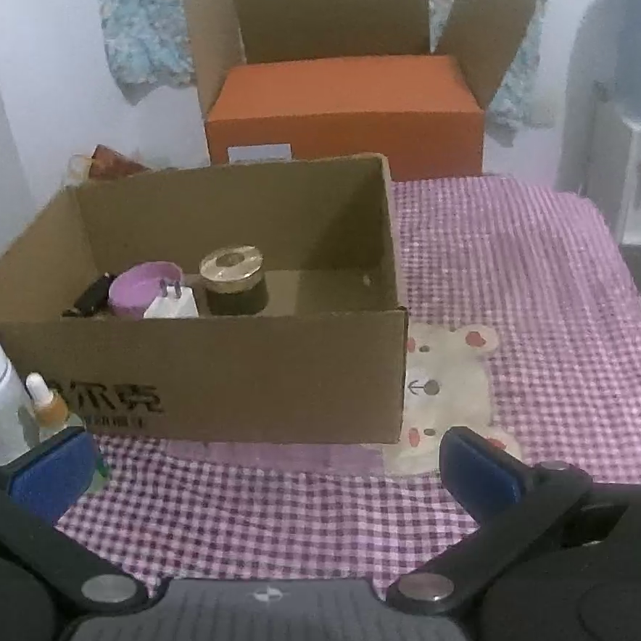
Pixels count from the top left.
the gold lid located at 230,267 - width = 50 mm
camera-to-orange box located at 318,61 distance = 846 mm
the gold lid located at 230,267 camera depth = 436 mm
